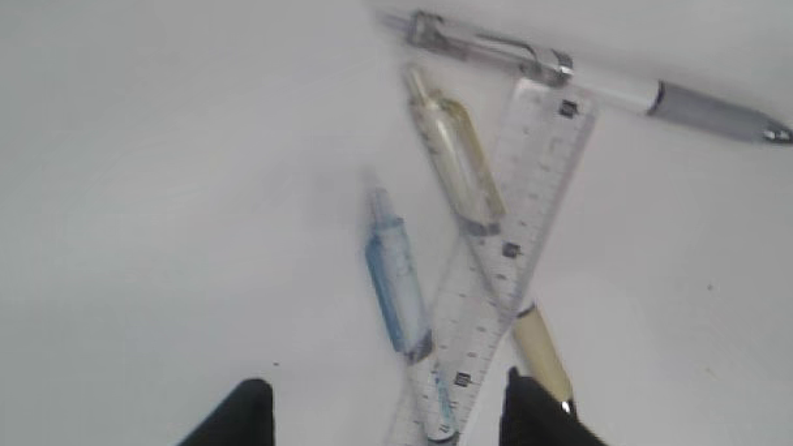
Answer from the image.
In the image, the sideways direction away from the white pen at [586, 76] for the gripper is left.
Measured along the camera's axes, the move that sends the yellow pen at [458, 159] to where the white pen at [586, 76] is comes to 4.1 centimeters right, 2.7 centimeters up and 0.1 centimeters back.
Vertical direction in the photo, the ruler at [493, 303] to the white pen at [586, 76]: up.
